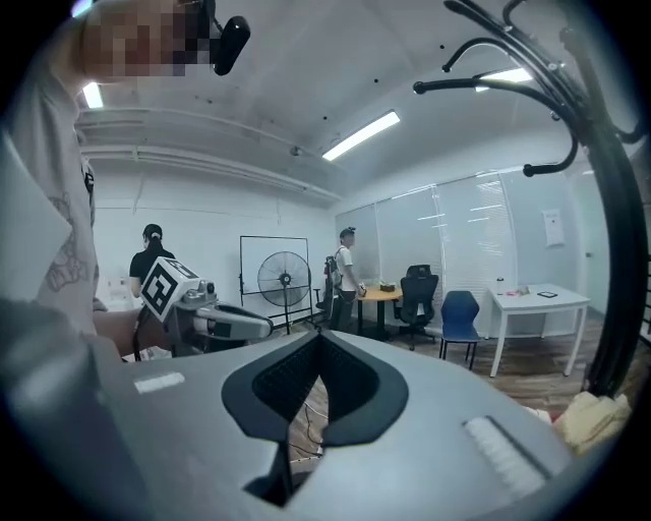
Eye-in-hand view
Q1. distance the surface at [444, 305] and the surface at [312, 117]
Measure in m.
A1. 3.42

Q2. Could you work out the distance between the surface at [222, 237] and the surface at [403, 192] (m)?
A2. 3.13

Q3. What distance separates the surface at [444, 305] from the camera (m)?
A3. 1.46

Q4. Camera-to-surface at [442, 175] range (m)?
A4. 1.89

